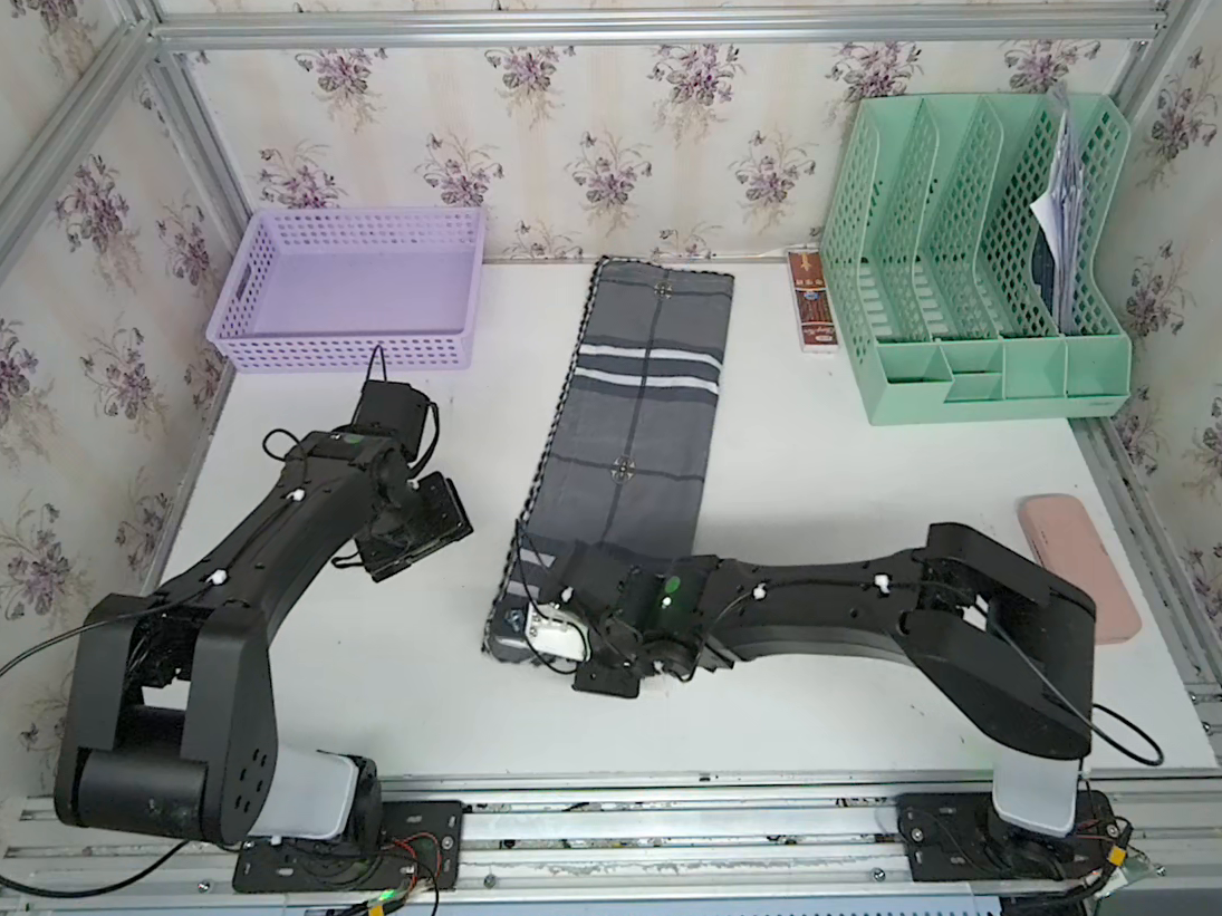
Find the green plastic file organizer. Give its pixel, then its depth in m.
(977, 252), 1.090 m
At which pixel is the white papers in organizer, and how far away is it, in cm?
(1057, 215), 93.8 cm
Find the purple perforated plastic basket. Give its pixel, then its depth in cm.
(330, 280), 123.5 cm
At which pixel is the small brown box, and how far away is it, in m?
(819, 327), 1.144 m
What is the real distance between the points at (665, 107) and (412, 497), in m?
0.619
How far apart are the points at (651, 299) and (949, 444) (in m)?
0.444
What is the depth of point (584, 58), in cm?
103.2
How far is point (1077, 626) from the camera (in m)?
0.495
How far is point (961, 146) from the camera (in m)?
1.111
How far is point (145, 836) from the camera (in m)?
0.428
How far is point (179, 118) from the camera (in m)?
1.032
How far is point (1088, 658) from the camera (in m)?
0.489
